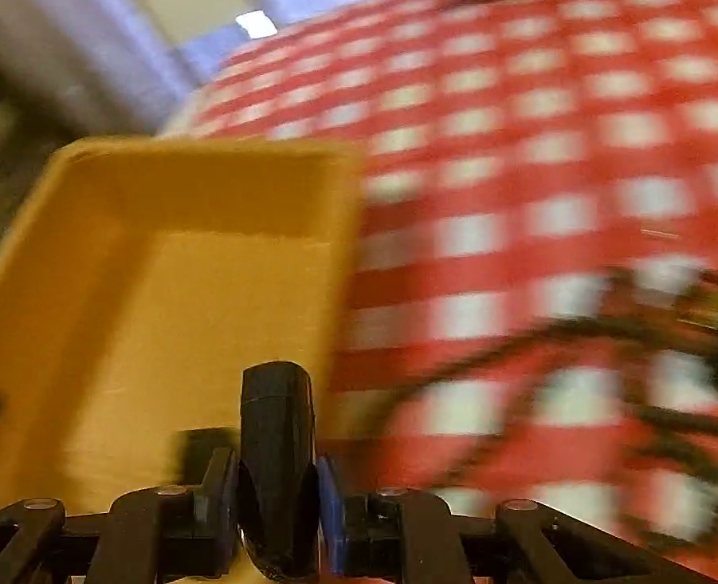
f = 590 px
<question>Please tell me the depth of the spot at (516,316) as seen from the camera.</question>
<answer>28 centimetres.</answer>
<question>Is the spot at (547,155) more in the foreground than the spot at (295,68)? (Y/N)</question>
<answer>Y</answer>
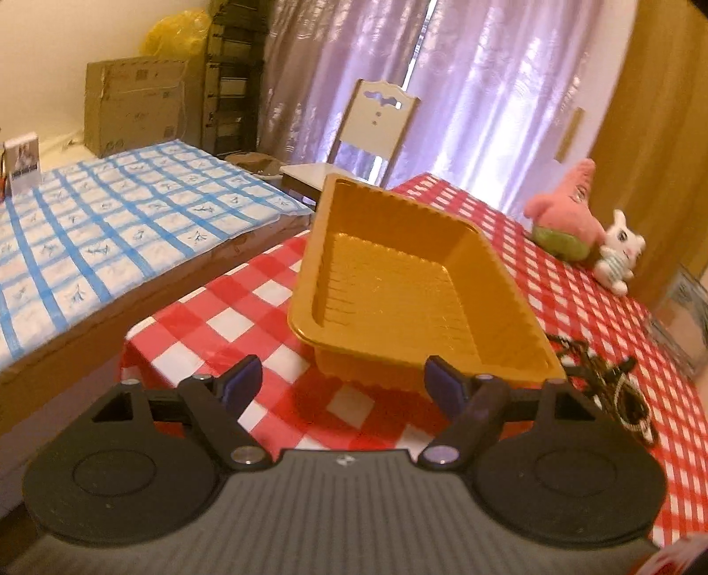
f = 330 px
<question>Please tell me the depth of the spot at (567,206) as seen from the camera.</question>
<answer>57 centimetres.</answer>
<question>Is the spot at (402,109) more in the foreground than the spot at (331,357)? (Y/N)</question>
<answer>N</answer>
